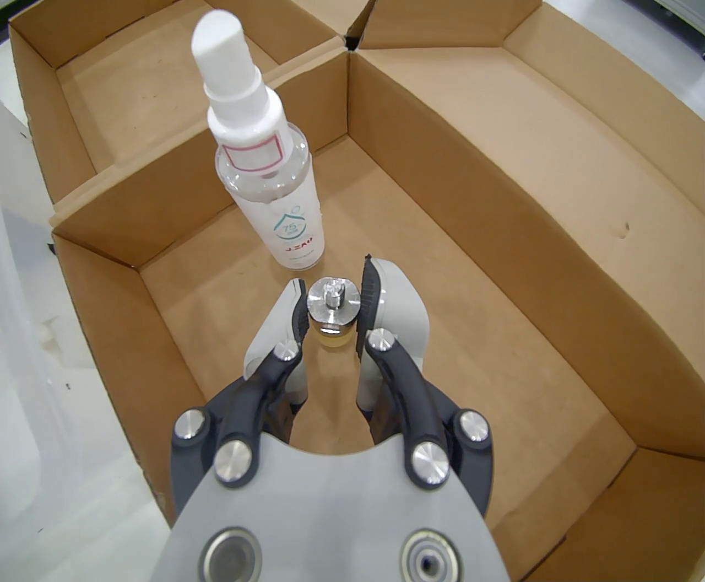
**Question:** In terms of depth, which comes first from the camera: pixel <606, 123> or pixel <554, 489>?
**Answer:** pixel <554, 489>

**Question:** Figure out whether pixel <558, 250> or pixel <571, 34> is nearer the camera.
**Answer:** pixel <558, 250>

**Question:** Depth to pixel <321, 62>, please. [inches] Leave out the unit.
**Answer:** 6.3

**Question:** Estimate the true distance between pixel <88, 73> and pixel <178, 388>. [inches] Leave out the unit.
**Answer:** 14.8

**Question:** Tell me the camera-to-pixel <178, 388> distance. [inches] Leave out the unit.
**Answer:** 5.9

